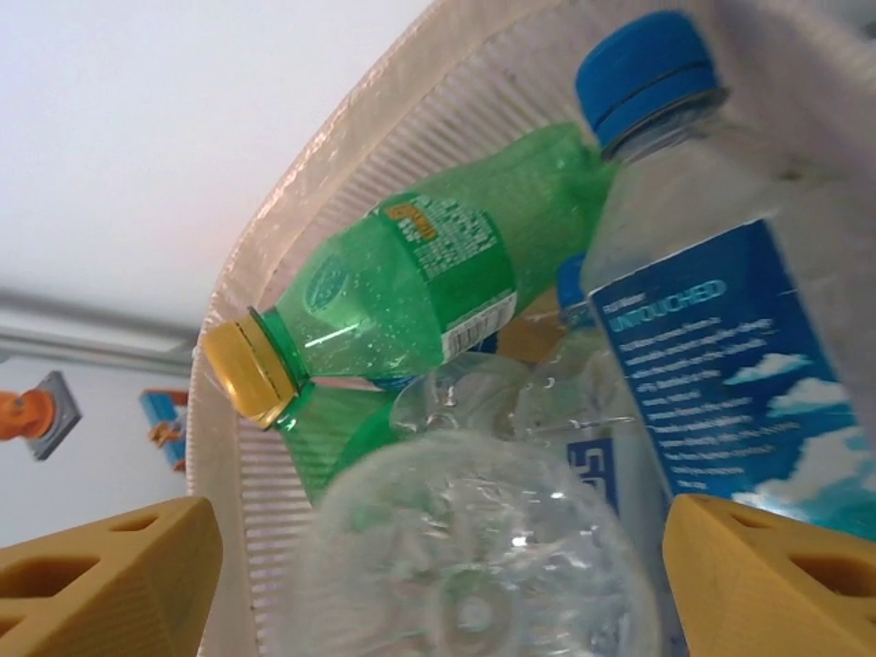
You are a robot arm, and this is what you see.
<question>how far from the green bottle at (398, 288) are the gripper tips right now
Use millimetres. Leave out the unit.</question>
<answer>85</answer>
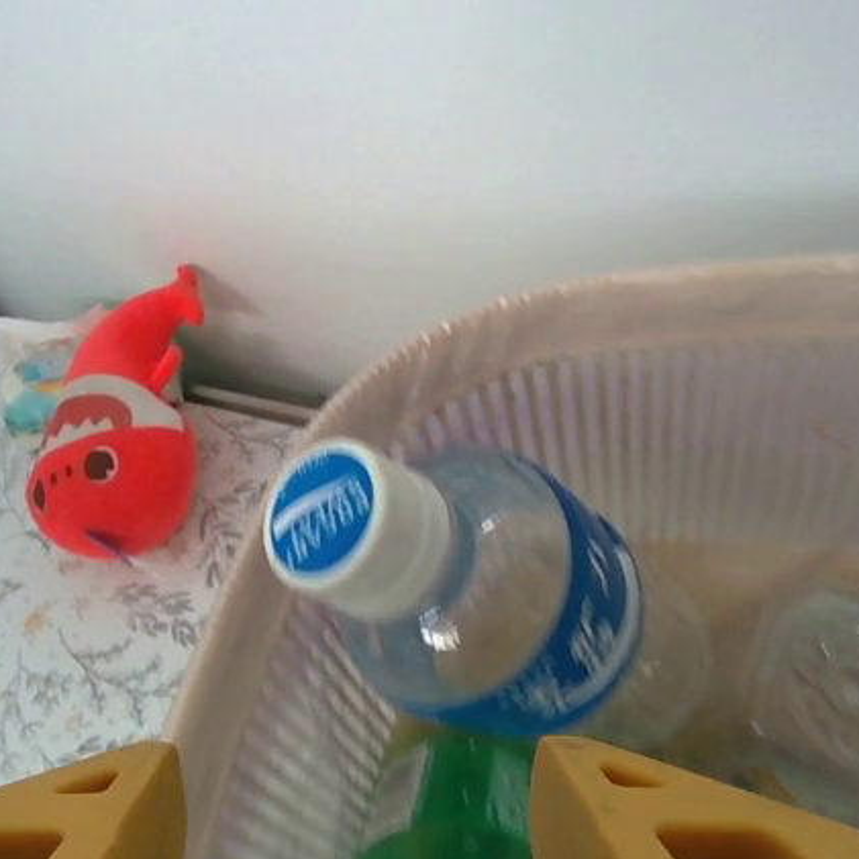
<question>how far from the blue-capped bottle at (474, 592) are the gripper tips right now
Use millimetres. Leave out the unit.</question>
<answer>71</answer>
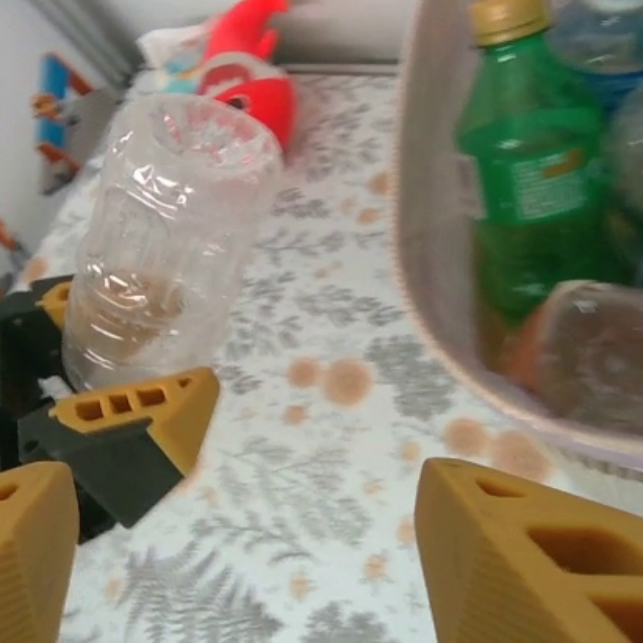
<question>how far from the held bottle at (163, 229) are the gripper tips right now
Use millimetres. Leave out the unit.</question>
<answer>149</answer>
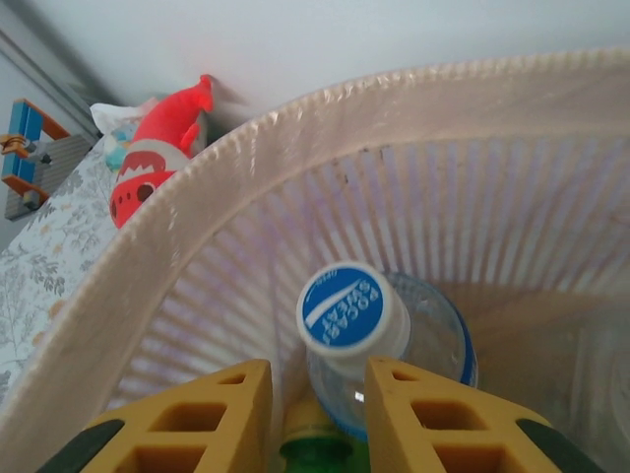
<question>how far from the bin at (177, 227) are the gripper tips right now
Use millimetres. Leave out the unit.</question>
<answer>51</answer>
